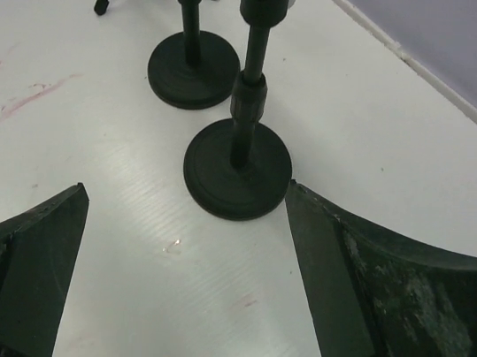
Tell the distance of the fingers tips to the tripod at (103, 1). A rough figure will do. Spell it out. thirty-nine centimetres
